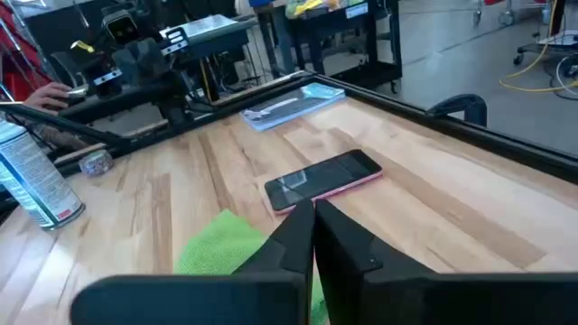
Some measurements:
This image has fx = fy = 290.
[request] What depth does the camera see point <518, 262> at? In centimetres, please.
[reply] 24.3 cm.
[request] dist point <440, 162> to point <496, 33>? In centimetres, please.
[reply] Close to 466.7 cm.
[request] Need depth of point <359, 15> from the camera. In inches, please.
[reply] Its depth is about 101.8 in.
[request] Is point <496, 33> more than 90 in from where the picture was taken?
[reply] yes
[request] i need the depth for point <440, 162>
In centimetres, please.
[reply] 38.0 cm, roughly.
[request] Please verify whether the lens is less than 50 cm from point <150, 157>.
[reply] no
